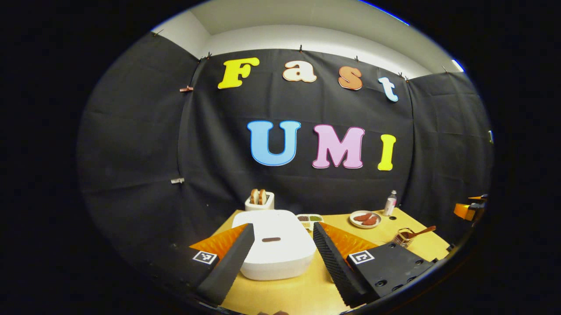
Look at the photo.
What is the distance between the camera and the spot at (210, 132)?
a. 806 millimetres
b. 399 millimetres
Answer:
a. 806 millimetres
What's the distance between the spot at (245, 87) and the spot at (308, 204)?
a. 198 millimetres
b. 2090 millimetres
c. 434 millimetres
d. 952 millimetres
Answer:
d. 952 millimetres
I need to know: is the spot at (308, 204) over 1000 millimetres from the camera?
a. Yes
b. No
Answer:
b. No
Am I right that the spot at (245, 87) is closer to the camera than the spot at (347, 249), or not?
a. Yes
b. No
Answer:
b. No
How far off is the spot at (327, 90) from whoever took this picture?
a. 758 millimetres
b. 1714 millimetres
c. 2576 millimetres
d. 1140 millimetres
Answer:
a. 758 millimetres
